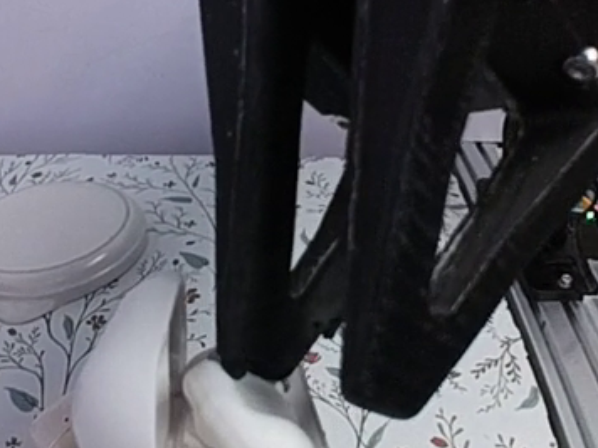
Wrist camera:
Query: How far off is the earbud @ [256, 443] from whoever took this picture?
A. 510 millimeters
B. 134 millimeters
C. 262 millimeters
D. 69 millimeters
Result: D.
Query: How far off is point [499, 443] from whoever took this picture?
A. 558 millimeters
B. 188 millimeters
C. 324 millimeters
Result: C.
Query: How far off is point [246, 143] from whoever took this picture?
A. 149 millimeters
B. 91 millimeters
C. 400 millimeters
D. 244 millimeters
Result: B.
Query: How far off is point [103, 180] from whoever took this picture?
A. 1583 millimeters
B. 988 millimeters
C. 617 millimeters
Result: C.
Query: How far off is point [267, 395] from whoever took this picture?
A. 137 millimeters
B. 79 millimeters
Result: B.
Query: How far off is point [113, 348] from whoever took this picture?
A. 53 millimeters
B. 77 millimeters
C. 112 millimeters
D. 36 millimeters
Result: B.
Query: In terms of depth, which comes first from the camera: point [415, 217] or point [568, 93]?
A. point [568, 93]
B. point [415, 217]
Result: B.
